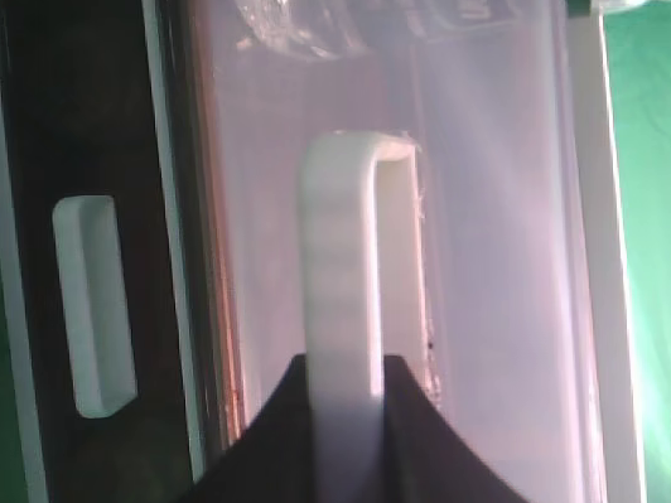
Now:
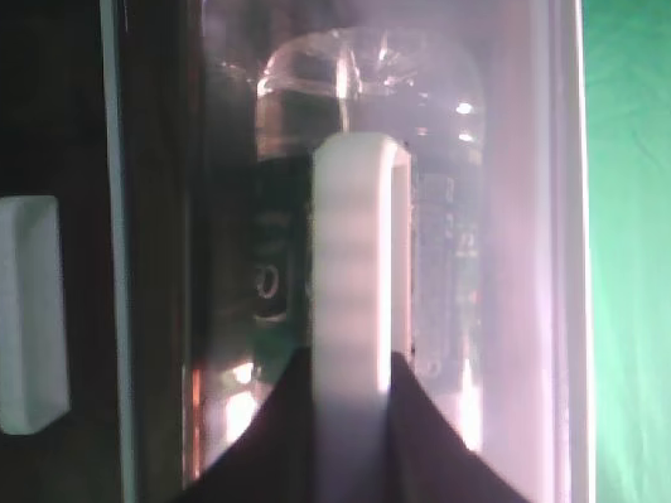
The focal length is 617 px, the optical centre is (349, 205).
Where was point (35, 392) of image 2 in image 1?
[107, 378]
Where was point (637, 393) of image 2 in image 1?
[668, 365]
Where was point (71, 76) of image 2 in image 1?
[120, 84]
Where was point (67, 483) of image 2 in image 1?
[137, 466]
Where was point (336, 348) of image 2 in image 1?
moved
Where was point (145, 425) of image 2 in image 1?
[209, 405]
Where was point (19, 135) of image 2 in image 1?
[75, 142]
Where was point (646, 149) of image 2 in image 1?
[660, 126]
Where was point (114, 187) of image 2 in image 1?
[167, 184]
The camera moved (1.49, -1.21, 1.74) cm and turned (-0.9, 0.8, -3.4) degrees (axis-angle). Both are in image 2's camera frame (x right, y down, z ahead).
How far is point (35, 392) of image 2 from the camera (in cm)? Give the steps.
In image 1: (107, 378)
Lens distortion: small
Corrected for the turn = (107, 378) rotated by (0.9, -0.8, 3.4) degrees = (88, 354)
Shift in x = 88 − 35 = 53 px
Pixels from centre = 88 − 349 = -261 px
Depth = (focal length × move right − pixels from centre × move ahead) ÷ shift = (617 × 1.49 − (-261) × 1.74) ÷ 53 = (919.33 − (-454.14)) ÷ 53 = 1373.47 ÷ 53 = 25.9 cm
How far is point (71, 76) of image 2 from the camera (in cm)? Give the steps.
In image 1: (120, 84)
Lens distortion: small
Corrected for the turn = (120, 84) rotated by (0.9, -0.8, 3.4) degrees = (117, 59)
Shift in x = 117 − 71 = 46 px
Pixels from centre = 117 − 349 = -232 px
Depth = (focal length × move right − pixels from centre × move ahead) ÷ shift = (617 × 1.49 − (-232) × 1.74) ÷ 46 = (919.33 − (-403.68)) ÷ 46 = 1323.01 ÷ 46 = 28.8 cm
